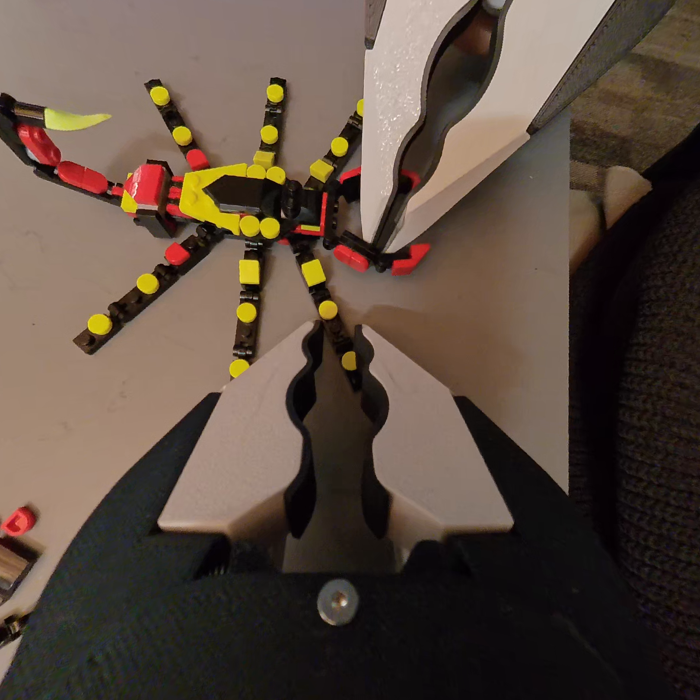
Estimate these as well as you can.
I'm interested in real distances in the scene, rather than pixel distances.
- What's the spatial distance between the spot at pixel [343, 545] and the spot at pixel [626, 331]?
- roughly 15.9 centimeters
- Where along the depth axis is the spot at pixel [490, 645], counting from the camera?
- roughly 4.5 centimeters
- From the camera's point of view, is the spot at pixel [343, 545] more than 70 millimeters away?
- yes
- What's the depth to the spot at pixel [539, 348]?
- roughly 16.4 centimeters
